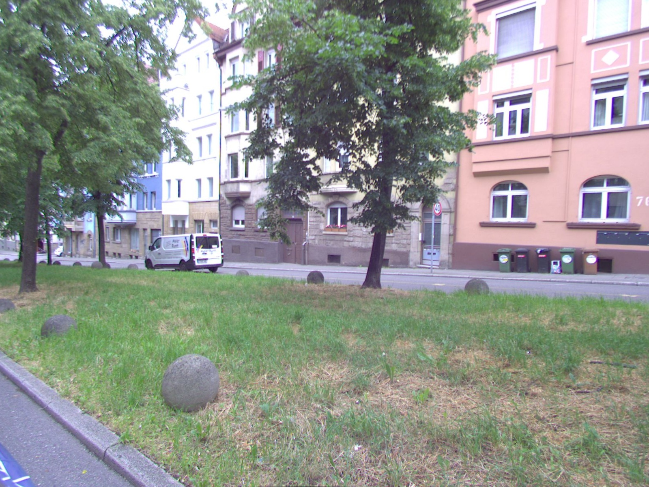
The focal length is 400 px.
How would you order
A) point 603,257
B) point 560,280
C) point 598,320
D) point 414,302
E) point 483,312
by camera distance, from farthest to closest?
point 603,257 > point 560,280 > point 414,302 > point 483,312 > point 598,320

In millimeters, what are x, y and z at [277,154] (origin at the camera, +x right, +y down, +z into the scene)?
(-1019, -1873, 8727)

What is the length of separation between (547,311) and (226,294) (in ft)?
20.3

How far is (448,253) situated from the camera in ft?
60.6

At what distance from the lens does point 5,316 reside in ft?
25.3

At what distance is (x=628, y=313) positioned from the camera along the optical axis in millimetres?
6015

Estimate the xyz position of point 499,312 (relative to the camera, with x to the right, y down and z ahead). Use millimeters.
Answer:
(2684, 1029, 6330)

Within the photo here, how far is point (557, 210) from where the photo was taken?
15742 millimetres

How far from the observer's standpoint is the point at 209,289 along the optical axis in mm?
9977

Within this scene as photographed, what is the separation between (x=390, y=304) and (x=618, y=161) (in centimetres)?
1231

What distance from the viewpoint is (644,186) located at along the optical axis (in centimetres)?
1408

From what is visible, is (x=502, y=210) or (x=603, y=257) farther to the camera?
(x=502, y=210)

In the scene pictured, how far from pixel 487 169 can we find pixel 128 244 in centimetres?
3521

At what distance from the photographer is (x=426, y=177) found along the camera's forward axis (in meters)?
7.37

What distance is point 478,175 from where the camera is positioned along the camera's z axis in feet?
57.5

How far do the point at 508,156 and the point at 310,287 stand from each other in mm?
11157

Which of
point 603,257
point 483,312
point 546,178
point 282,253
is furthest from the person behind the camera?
point 282,253

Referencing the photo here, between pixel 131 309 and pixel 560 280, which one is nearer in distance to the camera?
pixel 131 309

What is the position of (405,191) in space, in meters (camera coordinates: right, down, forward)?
(1.52, -0.95, 7.76)

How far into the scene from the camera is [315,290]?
358 inches

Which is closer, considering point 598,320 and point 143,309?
point 598,320

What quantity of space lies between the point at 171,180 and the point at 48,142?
25.5 m

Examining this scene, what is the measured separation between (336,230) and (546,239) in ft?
33.9
